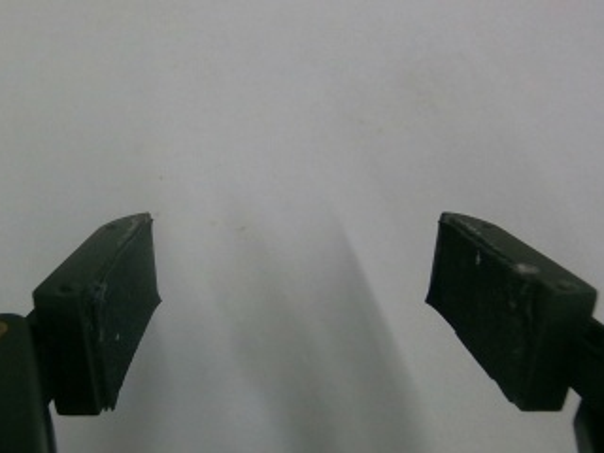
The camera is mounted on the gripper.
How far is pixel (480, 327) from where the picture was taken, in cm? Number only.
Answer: 8.4
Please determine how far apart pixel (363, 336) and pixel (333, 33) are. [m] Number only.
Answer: 0.121
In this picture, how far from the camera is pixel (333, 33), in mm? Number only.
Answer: 169
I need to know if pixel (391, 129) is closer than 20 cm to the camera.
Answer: yes
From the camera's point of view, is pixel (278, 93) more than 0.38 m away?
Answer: no
